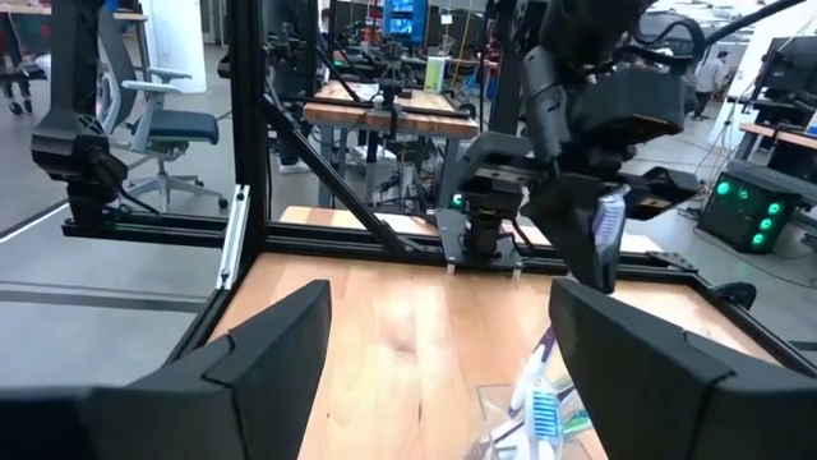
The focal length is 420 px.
Along the gripper's pointing direction, would the held brush located at (609, 221) lie beyond a 33 cm advance? Answer in JSON. Answer: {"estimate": false}
gripper to the held brush located at (609, 221): go left or go right? Answer in JSON. Answer: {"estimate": "right"}
